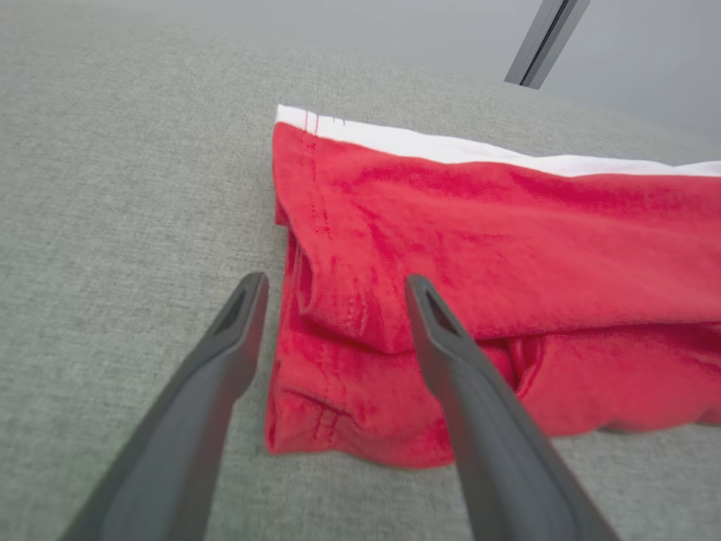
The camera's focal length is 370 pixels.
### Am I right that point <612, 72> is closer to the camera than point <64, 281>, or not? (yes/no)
no

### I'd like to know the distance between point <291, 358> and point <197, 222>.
roughly 72mm

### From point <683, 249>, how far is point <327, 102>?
Around 193mm.

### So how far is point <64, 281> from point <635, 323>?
The distance is about 190mm.

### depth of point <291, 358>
Roughly 106mm from the viewpoint.

